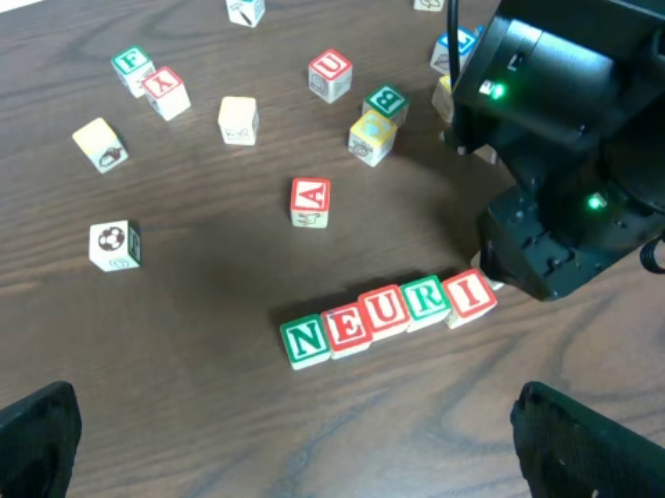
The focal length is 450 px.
Prompt: Compute the depth of the cube @ (114, 240) in camera coordinates.
Response: 349mm, roughly.

Prompt: Give me the side offset to the green block @ (308, 346), measured from the fingertips.
Response: 12mm right or so.

Prompt: Depth estimate for the green block @ (308, 346), please.
Response: I'd say 312mm.

Prompt: Which way, and how far, should the hand shift sideways to be centered on the cube @ (114, 240)?
Response: 138mm left, approximately.

